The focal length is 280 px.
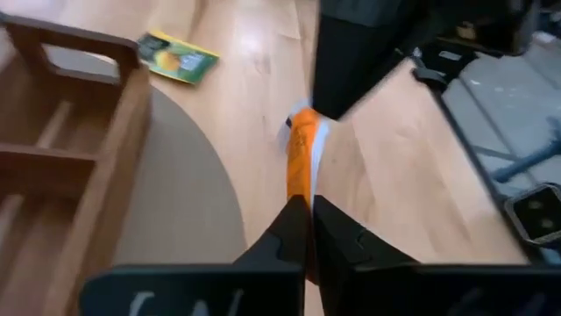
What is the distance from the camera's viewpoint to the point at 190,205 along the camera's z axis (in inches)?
7.54

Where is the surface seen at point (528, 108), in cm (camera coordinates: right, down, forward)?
(232.9, -49.4, 266.5)

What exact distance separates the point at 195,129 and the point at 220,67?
9.5cm

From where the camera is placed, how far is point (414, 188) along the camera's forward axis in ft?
0.887

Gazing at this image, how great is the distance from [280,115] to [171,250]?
160 millimetres

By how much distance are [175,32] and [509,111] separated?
309.6 centimetres

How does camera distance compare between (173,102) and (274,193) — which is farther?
(173,102)

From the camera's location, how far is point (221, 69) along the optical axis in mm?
294

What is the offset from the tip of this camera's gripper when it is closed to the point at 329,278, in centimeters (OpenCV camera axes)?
(0.2, 1.3, -3.4)

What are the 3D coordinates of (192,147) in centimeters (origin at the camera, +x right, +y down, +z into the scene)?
(-7.1, -1.1, 22.2)

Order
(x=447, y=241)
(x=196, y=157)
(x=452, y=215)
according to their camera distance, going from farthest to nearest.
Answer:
1. (x=452, y=215)
2. (x=447, y=241)
3. (x=196, y=157)

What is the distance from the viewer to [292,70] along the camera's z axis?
0.333 metres

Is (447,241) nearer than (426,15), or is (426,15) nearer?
(426,15)

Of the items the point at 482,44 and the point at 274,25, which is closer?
the point at 482,44

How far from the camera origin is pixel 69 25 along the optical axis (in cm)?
26.6

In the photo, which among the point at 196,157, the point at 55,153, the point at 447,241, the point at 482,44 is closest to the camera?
the point at 55,153

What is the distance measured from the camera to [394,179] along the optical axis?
27.0cm

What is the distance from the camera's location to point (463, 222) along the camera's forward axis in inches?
10.30

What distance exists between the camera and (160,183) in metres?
0.195

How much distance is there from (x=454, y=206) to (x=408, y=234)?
0.244 ft

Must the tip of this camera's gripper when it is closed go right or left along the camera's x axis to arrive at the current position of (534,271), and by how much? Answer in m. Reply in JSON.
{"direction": "right", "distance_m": 0.021}

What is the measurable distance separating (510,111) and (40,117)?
3.223 m

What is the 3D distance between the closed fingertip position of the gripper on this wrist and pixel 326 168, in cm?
14.5

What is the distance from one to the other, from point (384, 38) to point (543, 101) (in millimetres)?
3884

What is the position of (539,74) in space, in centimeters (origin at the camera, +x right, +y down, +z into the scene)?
(311.4, -104.6, 341.0)

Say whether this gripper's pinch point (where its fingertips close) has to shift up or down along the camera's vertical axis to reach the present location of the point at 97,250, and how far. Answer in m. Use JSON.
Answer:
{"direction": "down", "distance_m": 0.023}

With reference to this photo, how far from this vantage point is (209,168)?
0.703 feet
